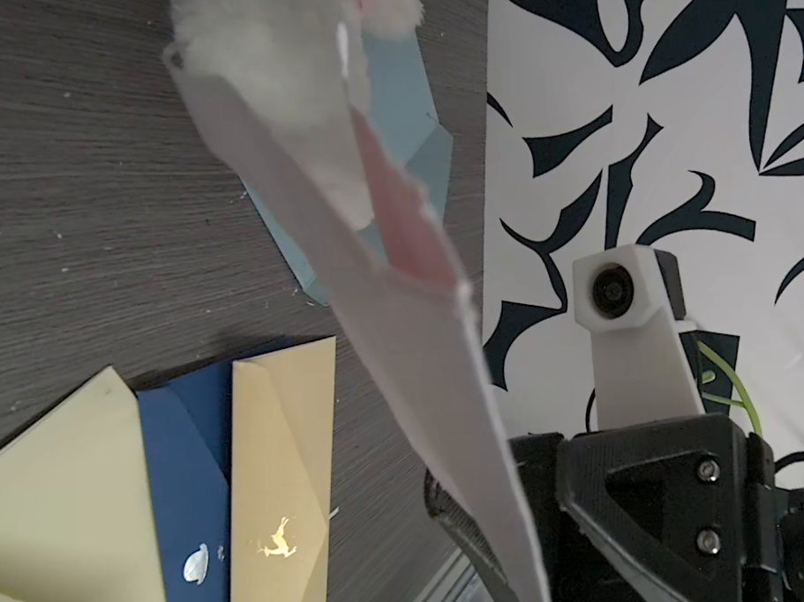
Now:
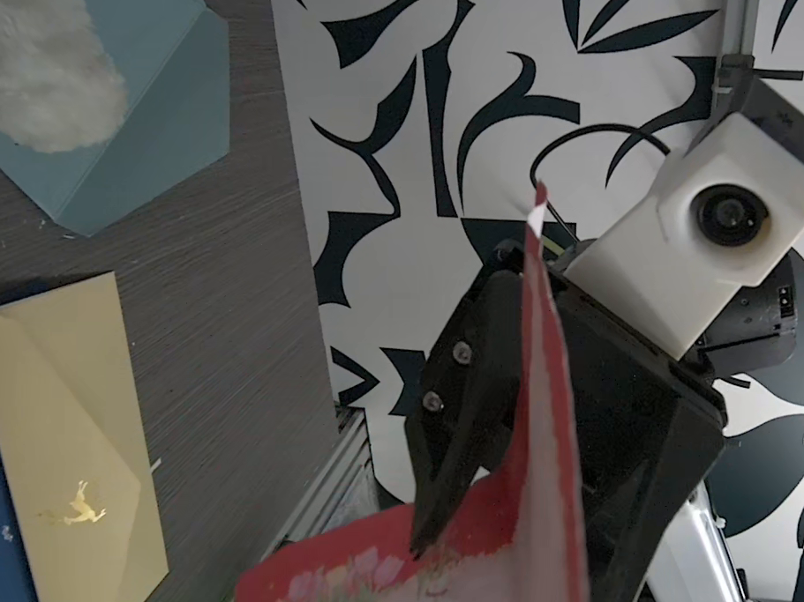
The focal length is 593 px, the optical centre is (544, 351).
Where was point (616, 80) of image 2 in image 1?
[797, 202]
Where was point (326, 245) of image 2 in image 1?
[496, 330]
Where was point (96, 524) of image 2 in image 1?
[286, 559]
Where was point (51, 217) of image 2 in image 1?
[302, 286]
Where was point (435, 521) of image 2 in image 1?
moved
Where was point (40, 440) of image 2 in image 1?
[261, 475]
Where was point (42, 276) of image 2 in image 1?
[286, 334]
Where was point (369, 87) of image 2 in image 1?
[555, 195]
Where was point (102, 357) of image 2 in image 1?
[313, 409]
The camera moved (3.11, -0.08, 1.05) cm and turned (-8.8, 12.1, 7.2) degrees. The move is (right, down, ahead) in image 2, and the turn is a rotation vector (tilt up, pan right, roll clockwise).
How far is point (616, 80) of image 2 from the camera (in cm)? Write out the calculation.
Same point in image 1: (797, 202)
Lens distortion: small, but non-square pixels can throw off triangulation
Depth by eye ≈ 61.3 cm
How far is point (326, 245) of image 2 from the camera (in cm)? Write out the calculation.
Same point in image 1: (496, 330)
Lens distortion: small
Corrected for the turn = (496, 330) rotated by (8.8, -12.1, -7.2) degrees = (355, 249)
Disparity in x = 355 - 326 = 29 px
Pixels from centre = 355 - 544 = -189 px
Depth = (focal length × move right - pixels from centre × move ahead) / disparity = (593 × 3.11 - (-189) × 1.05) / 29 = (1844.23 - (-198.45)) / 29 = 2042.68 / 29 = 70.4 cm
